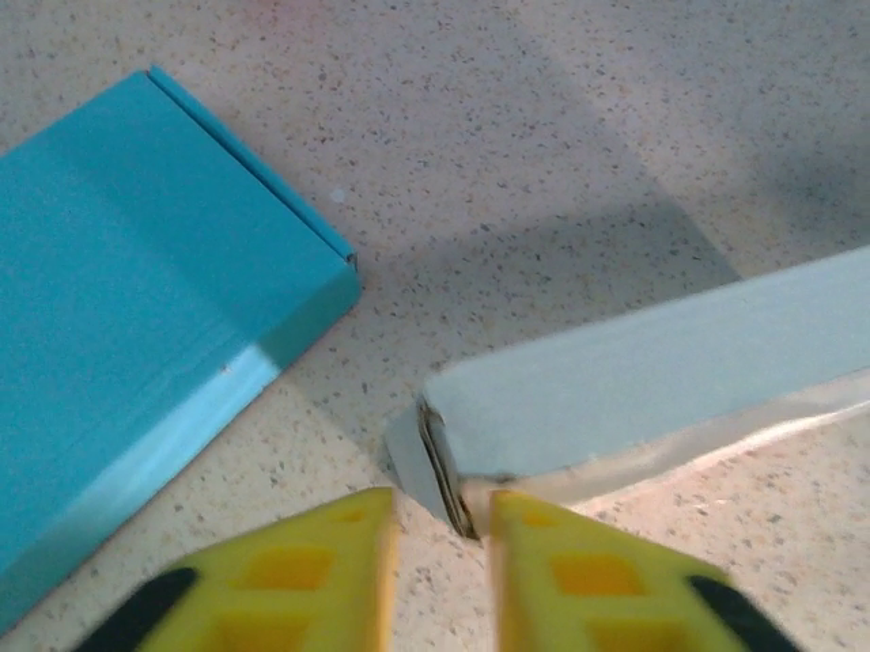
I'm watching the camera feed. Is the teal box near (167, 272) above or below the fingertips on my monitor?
above
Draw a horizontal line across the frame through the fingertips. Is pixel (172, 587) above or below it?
below
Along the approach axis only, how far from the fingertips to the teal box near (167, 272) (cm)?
12.0
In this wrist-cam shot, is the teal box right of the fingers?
no
